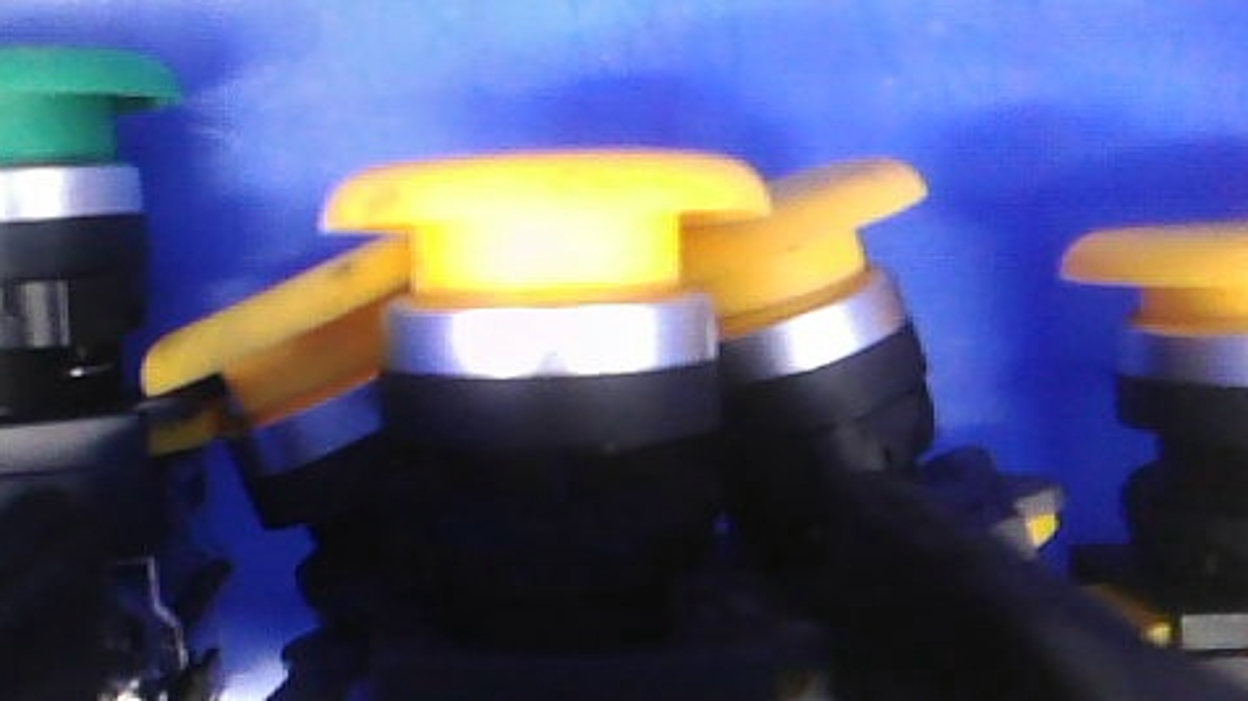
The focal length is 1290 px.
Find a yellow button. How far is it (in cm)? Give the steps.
Position in the image: (514, 228)
Edges: (543, 154), (548, 303)
Apparent size = sqrt((548 - 543)^2 + (303 - 154)^2) = 149 px
Physical size ≈ 1.2 cm
Distance from the camera = focal length * physical size / apparent size = 1290 * 1.2 / 149 = 10.4 cm
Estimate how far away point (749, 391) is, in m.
0.128
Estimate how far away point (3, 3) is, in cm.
15.8
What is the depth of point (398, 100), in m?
0.157
